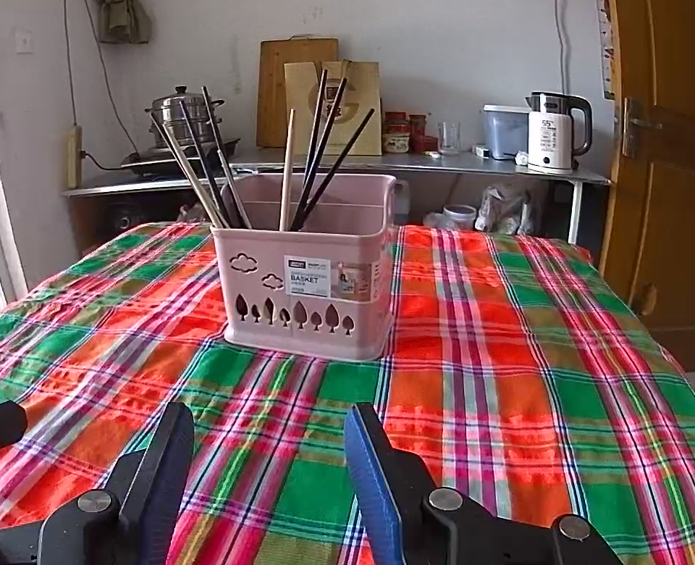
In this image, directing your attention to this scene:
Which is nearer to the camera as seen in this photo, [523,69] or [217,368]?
[217,368]

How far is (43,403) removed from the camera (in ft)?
0.97

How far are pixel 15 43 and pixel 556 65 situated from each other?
1957 millimetres

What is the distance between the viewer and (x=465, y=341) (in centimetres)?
39.7

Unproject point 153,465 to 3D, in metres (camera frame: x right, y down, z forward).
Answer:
(-0.041, 0.039, 0.083)

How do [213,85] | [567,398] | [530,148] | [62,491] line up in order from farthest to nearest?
[213,85] > [530,148] > [567,398] > [62,491]

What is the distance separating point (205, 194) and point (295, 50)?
144.7 centimetres

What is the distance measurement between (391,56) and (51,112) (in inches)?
50.17

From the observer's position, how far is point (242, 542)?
0.678ft

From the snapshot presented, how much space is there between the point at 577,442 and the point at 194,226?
67.5cm

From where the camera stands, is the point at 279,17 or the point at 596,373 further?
the point at 279,17

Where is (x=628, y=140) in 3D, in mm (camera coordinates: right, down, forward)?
(892, -436, 1133)

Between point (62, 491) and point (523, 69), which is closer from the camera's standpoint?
point (62, 491)

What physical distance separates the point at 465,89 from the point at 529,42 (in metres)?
0.34

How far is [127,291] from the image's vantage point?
496mm

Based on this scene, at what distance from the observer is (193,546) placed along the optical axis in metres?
0.20

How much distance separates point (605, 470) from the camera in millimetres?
245

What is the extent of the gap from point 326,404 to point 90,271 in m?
0.43

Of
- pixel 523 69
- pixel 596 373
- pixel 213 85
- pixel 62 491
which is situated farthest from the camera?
pixel 213 85

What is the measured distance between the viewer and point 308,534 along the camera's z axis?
0.21 m

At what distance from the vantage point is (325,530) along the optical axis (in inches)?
8.57

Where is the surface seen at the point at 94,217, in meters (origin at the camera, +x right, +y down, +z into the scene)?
(-0.976, -0.267, 1.530)

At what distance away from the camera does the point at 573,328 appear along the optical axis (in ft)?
1.38
